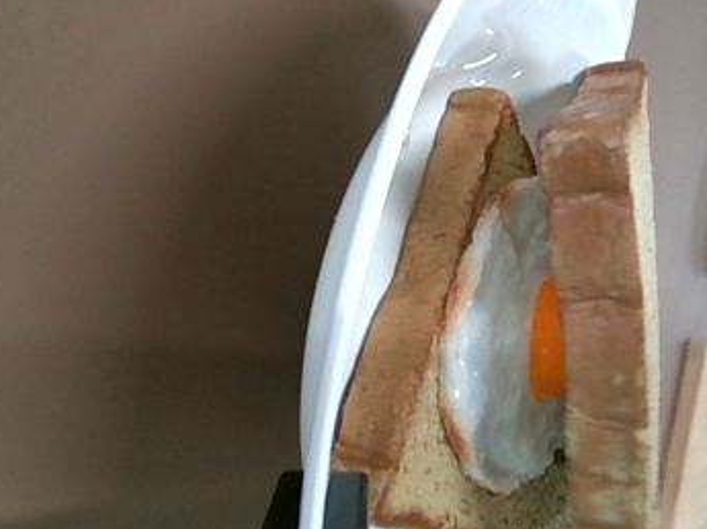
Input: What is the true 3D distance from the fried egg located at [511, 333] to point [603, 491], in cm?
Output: 4.1 cm
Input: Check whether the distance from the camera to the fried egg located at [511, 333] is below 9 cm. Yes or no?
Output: no
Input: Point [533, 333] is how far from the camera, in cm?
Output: 19.3 cm
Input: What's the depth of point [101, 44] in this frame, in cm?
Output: 16.4 cm
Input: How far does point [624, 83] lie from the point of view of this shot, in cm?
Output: 20.7 cm
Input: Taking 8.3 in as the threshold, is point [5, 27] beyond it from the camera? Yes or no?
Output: no
